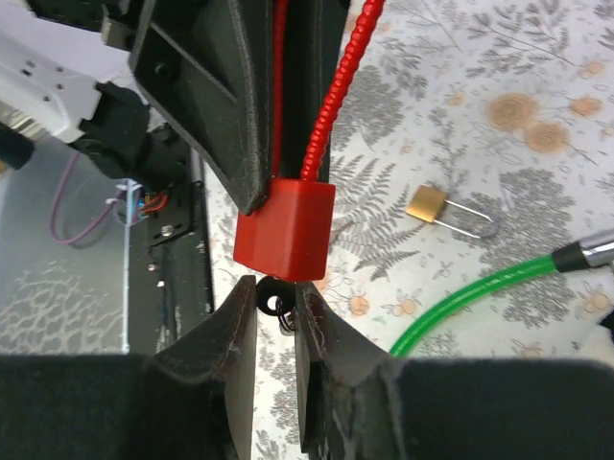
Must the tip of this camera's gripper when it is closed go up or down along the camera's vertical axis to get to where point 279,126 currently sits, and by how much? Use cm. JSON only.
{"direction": "up", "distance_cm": 5.4}

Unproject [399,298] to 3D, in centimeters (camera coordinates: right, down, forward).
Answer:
(7.9, 5.9, 36.2)

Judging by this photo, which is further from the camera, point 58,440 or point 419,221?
point 419,221

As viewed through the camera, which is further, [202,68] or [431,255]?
[431,255]

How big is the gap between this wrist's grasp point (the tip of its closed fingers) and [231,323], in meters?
0.052

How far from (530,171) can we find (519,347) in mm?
146

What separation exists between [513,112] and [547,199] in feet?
0.299

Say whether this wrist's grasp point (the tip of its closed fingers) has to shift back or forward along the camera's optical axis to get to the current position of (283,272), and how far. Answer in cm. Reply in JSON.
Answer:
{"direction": "back", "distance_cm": 2.3}

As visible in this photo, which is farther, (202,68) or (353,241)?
(353,241)

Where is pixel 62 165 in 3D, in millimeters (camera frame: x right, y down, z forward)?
(-433, -115, 705)

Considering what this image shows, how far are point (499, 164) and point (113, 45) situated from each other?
0.323 metres

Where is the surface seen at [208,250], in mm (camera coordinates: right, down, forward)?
(-117, 24, 484)

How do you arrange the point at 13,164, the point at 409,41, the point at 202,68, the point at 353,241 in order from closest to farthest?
the point at 202,68
the point at 353,241
the point at 409,41
the point at 13,164

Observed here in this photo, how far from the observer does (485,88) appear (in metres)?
0.404

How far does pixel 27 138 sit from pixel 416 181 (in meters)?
0.762

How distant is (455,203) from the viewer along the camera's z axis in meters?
0.373

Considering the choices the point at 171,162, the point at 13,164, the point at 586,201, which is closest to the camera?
the point at 586,201

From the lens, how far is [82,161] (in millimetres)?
678

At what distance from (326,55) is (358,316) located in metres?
0.268

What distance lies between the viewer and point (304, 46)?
144 mm

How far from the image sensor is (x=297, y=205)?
12.3 cm

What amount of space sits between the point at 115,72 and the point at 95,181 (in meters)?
0.237

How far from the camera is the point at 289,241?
0.407 ft

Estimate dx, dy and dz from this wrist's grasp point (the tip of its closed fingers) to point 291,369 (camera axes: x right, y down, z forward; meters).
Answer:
(-0.004, 0.108, 0.230)

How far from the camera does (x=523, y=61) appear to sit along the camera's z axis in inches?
15.69

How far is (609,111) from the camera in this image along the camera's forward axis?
0.349 meters

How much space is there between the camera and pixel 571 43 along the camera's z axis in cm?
38.5
